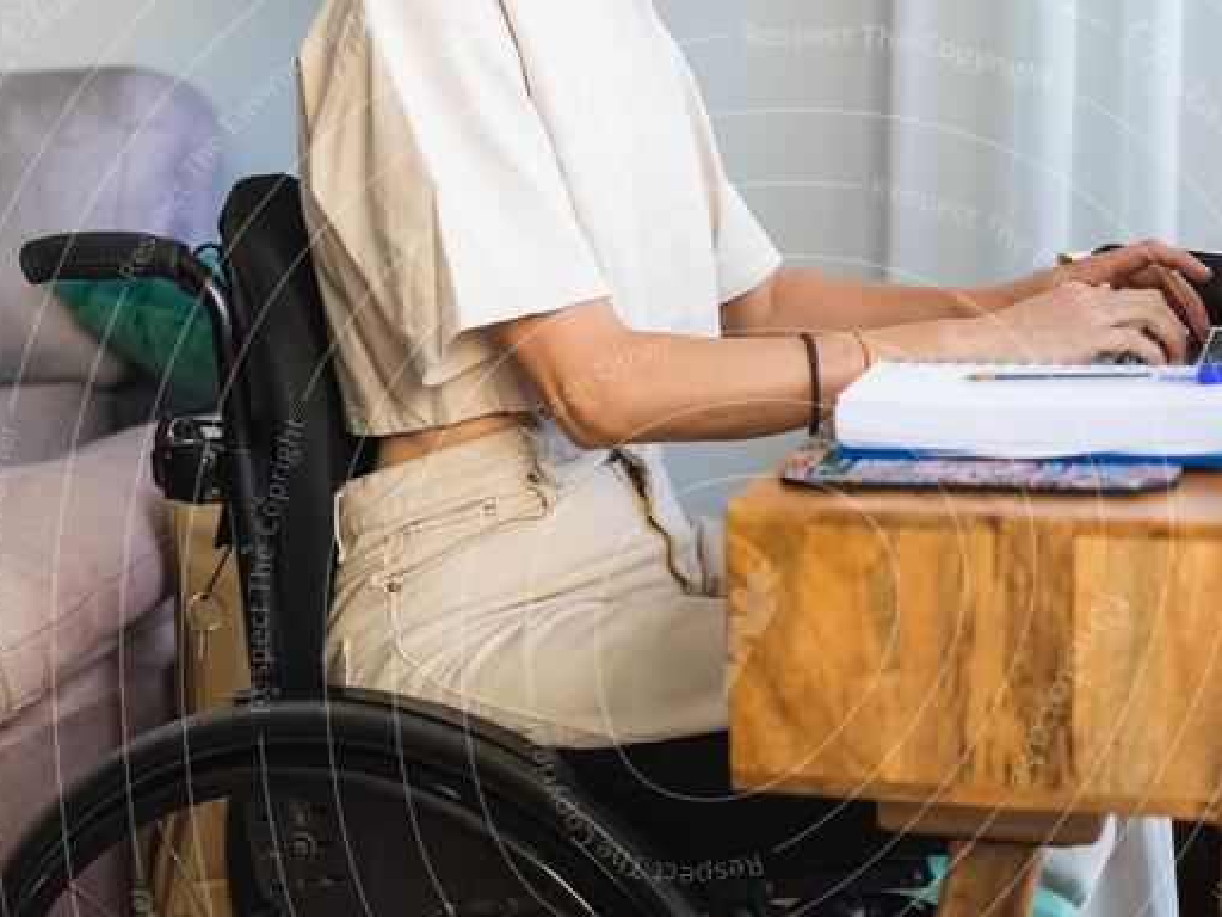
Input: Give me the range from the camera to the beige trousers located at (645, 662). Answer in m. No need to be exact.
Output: About 2.5 meters
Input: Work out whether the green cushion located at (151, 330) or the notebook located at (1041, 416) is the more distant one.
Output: The green cushion
